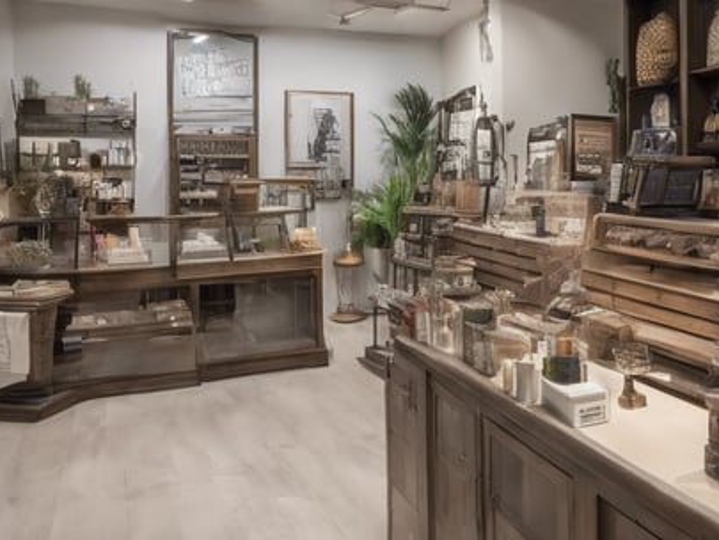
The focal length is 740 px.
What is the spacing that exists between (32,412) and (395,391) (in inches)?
134

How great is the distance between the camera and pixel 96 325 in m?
5.82

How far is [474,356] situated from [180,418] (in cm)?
348

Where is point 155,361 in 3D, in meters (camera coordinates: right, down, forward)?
(-1.63, 0.73, 6.06)

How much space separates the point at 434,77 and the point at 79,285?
5.24 meters

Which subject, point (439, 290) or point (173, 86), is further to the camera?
point (173, 86)

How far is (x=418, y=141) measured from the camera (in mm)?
8754

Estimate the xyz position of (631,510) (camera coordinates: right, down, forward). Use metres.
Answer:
(0.55, 0.49, 1.47)

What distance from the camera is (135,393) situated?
5.91m

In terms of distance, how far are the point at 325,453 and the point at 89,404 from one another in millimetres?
2141

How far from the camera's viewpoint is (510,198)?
4995mm

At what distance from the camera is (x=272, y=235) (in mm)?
6511

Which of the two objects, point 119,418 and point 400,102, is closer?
point 119,418

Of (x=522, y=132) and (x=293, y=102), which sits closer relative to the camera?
(x=522, y=132)

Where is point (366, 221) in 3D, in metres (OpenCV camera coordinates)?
(0.09, -0.56, 8.46)

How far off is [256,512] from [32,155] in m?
5.14

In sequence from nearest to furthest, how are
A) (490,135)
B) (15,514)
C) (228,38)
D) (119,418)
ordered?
(15,514)
(119,418)
(490,135)
(228,38)

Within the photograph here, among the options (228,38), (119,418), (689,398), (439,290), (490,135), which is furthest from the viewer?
(228,38)

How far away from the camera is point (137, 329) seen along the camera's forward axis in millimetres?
5916

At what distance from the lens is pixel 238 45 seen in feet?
27.6

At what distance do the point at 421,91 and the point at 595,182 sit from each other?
401cm

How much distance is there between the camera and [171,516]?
3.72m

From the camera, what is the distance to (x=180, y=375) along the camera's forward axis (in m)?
6.06
